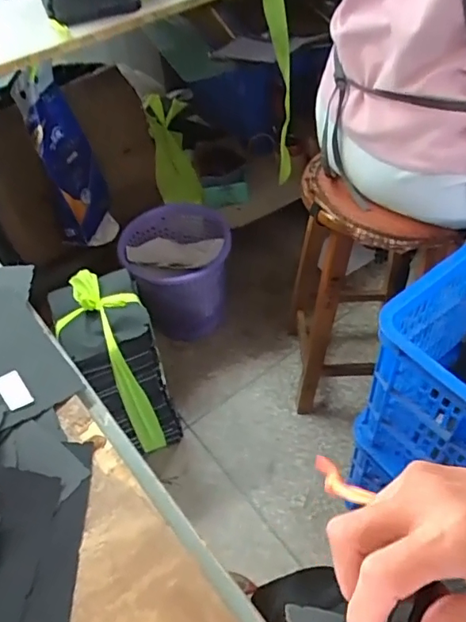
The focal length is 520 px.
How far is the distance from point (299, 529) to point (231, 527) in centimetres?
14.9

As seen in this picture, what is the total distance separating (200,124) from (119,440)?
164.8 cm

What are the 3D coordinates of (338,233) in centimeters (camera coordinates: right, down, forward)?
(18.1, -13.3, 90.7)

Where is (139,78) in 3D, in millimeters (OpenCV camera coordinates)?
(-450, -1122, 2526)

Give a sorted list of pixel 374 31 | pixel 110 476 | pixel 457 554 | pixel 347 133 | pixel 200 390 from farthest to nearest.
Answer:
pixel 200 390, pixel 347 133, pixel 374 31, pixel 110 476, pixel 457 554

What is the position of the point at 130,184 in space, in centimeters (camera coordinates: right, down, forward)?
(-36.3, -44.7, 184.9)

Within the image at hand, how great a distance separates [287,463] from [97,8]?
111.9 centimetres

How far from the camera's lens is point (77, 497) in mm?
396

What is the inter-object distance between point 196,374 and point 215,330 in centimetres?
13.6

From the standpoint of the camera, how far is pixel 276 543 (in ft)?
3.65

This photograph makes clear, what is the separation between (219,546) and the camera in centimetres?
113.2

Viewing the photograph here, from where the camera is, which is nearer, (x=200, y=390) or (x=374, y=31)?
(x=374, y=31)

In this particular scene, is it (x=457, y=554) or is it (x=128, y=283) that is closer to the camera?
(x=457, y=554)

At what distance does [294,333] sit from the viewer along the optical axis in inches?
58.50

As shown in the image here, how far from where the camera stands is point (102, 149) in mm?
1736

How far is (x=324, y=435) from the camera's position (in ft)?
4.18

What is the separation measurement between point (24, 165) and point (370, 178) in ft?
3.50

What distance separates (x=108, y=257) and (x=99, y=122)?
489 millimetres

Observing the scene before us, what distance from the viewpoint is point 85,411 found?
17.69 inches

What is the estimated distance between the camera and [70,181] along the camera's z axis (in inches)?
53.89

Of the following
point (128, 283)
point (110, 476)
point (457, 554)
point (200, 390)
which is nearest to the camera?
point (457, 554)

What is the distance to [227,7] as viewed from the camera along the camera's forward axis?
181.5 cm

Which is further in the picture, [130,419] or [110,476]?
[130,419]
